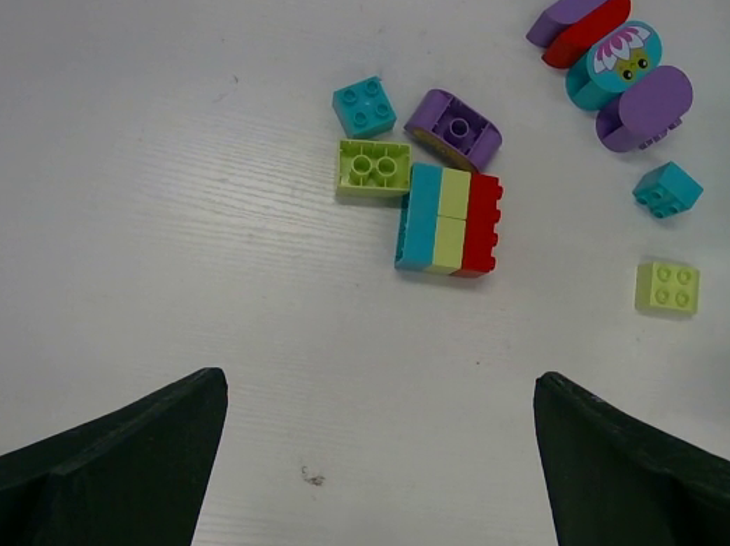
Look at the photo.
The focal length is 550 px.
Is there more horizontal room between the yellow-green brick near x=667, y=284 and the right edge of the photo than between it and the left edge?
no
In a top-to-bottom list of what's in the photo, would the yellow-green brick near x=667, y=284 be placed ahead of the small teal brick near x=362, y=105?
no
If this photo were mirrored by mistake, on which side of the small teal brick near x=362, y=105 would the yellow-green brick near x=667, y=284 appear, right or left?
left
